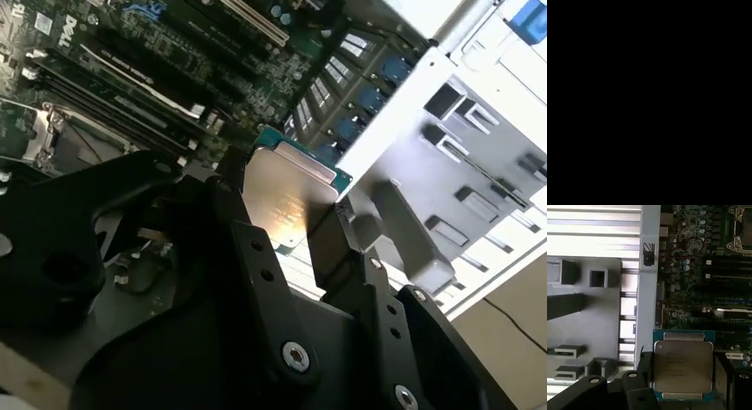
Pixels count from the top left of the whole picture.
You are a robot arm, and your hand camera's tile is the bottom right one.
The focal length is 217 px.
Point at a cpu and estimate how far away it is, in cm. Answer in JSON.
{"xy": [682, 363], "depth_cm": 15.5}
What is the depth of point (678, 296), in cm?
34.3
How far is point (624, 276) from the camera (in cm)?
36.4
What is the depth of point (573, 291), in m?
0.360
